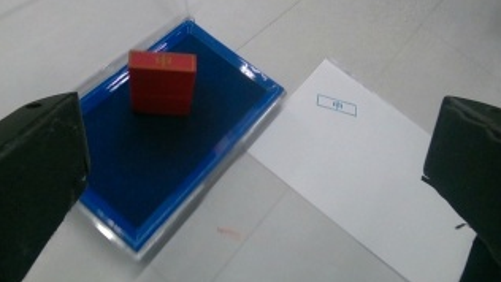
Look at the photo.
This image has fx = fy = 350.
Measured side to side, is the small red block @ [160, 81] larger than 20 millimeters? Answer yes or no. yes
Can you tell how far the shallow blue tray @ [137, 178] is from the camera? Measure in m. Depth: 0.179 meters.
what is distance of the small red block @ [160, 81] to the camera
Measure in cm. About 17.2 centimeters.
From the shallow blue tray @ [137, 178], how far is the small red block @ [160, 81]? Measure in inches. It's about 2.0 inches.
